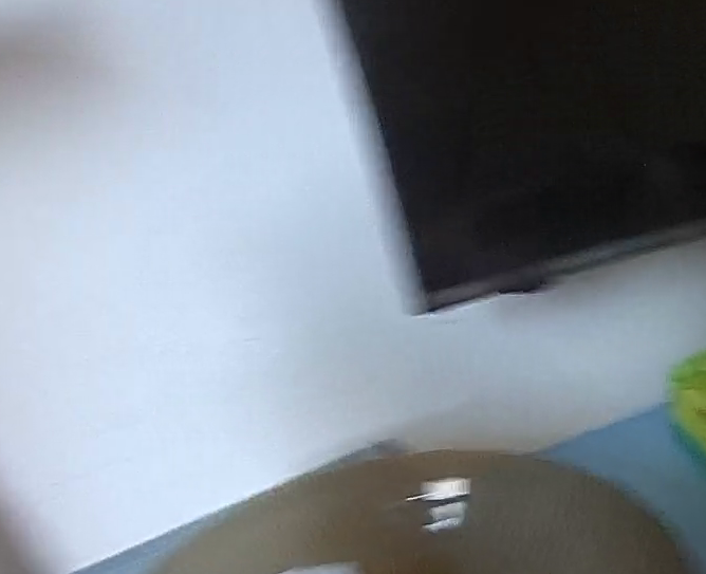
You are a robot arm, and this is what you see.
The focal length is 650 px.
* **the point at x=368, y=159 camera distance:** 39.1 centimeters.
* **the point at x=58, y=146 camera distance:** 35.1 centimeters.
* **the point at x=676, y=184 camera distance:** 32.5 centimeters.
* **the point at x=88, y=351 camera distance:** 37.9 centimeters.
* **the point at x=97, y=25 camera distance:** 34.3 centimeters.
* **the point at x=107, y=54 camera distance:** 34.7 centimeters.
